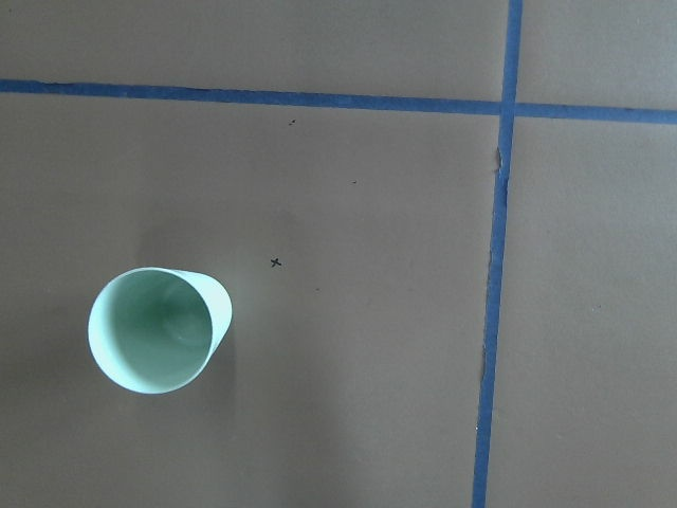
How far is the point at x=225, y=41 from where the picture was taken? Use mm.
365mm

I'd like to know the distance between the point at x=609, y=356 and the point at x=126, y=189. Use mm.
385mm

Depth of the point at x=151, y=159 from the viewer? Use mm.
371mm

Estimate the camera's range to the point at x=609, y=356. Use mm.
365mm

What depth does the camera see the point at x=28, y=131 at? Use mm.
373mm

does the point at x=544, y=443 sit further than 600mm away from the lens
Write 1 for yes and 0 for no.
0

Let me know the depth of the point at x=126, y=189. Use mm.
372mm

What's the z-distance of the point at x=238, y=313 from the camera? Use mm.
373mm

